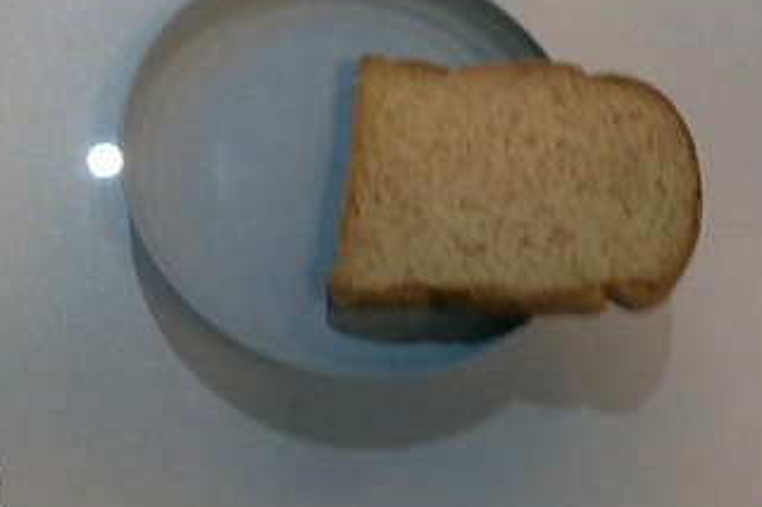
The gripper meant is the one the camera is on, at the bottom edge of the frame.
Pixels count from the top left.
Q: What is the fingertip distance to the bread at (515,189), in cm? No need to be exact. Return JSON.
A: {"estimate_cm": 29}
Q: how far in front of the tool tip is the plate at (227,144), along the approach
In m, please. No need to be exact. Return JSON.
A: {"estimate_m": 0.30}
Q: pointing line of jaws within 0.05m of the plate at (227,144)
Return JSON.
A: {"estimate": false}
